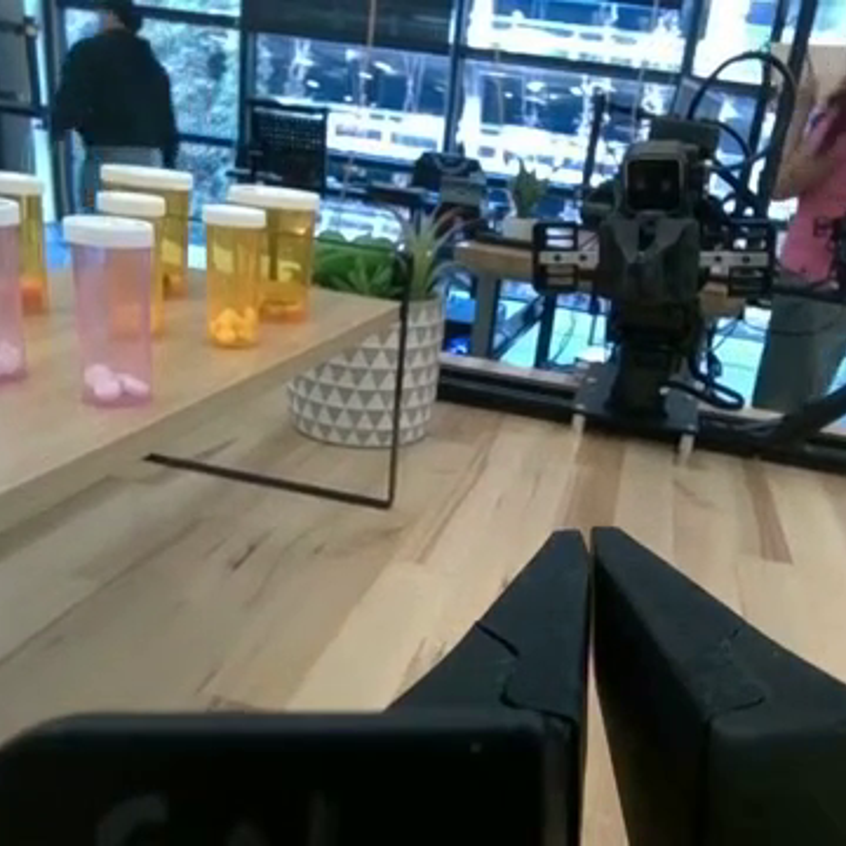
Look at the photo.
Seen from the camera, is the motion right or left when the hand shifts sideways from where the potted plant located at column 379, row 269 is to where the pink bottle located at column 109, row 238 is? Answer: left
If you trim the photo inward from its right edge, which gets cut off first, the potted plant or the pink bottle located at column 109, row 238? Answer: the potted plant
